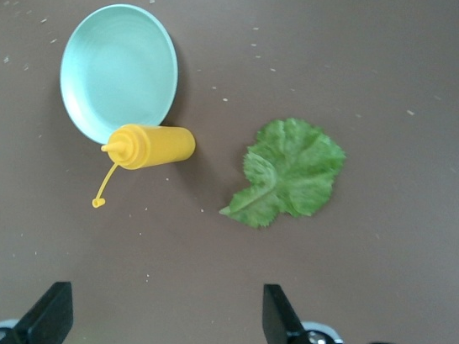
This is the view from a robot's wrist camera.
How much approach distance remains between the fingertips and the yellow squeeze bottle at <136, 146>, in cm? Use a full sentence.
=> The axial distance from the jaws to the yellow squeeze bottle at <136, 146> is 16.6 centimeters.
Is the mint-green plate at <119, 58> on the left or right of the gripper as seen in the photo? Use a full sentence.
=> Horizontally, the mint-green plate at <119, 58> is offset from the gripper to the left.
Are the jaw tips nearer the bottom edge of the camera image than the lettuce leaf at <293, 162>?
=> Yes.
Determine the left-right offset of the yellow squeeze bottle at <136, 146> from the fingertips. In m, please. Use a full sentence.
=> The TCP must translate sideways to align with the yellow squeeze bottle at <136, 146>, by 0.042 meters to the left.
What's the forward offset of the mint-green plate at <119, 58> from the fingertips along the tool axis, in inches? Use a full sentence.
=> Moving straight along its axis, the tool tip reaches the level of the mint-green plate at <119, 58> after 13.5 inches.
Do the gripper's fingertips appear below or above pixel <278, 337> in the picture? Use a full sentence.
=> The gripper's fingertips appear above pixel <278, 337> in the picture.
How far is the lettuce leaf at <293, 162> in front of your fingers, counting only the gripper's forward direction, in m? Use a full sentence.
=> Counting only the direction the gripper points, the lettuce leaf at <293, 162> is ahead of the jaw tips by 0.242 meters.
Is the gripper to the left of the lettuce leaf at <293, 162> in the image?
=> Yes.
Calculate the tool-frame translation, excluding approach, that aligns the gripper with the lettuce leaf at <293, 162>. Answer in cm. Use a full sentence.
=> The in-plane displacement from the gripper axis to the lettuce leaf at <293, 162> amounts to 13.8 centimeters to the right and 4.5 centimeters up.
